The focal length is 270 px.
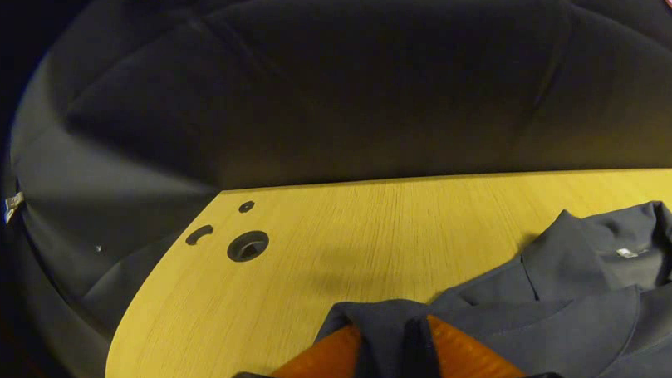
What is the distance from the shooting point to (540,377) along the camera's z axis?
0.045 m

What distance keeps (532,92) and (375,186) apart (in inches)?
8.62

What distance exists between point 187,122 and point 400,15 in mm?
269

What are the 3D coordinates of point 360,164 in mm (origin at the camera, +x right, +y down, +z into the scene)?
(28, -33, 314)

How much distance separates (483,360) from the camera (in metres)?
0.073

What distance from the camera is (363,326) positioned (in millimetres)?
121

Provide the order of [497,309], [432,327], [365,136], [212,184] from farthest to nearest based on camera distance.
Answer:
[212,184] → [365,136] → [497,309] → [432,327]

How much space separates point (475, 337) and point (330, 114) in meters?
0.253

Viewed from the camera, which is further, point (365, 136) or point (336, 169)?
point (336, 169)

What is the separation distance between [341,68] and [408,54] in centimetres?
6.1

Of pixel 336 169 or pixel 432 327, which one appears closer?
pixel 432 327

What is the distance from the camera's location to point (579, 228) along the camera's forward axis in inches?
6.28

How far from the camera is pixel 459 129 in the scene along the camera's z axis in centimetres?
25.1

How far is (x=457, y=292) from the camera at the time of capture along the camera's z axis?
0.559 feet

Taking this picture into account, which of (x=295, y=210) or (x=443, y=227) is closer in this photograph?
(x=443, y=227)

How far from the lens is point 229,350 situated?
0.527ft

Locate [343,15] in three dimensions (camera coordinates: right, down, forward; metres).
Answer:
(-0.005, -0.163, 0.178)

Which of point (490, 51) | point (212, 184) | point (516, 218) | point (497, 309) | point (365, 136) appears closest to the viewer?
point (497, 309)

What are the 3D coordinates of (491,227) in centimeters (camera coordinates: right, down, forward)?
(14.6, 4.1, 21.9)

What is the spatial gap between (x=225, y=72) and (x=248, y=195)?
0.202 metres

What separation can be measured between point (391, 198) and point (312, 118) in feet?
0.436

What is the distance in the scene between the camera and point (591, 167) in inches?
9.53

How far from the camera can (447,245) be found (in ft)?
0.706
